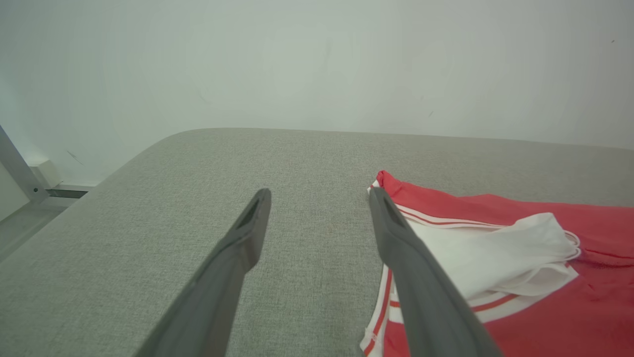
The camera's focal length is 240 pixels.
estimated depth of the spot at pixel (49, 103) (centimetres) ... 61.7
3D distance between the spot at pixel (49, 103) and the spot at pixel (257, 30) (centimetres) ... 62.4
lens-to-spot at pixel (257, 30) distance (centimetres) ... 51.9
nearer to lens (the spot at pixel (501, 97) / the spot at pixel (128, 282)) ... spot at pixel (128, 282)
lens-to-spot at pixel (534, 341) distance (centimetres) ... 15.3
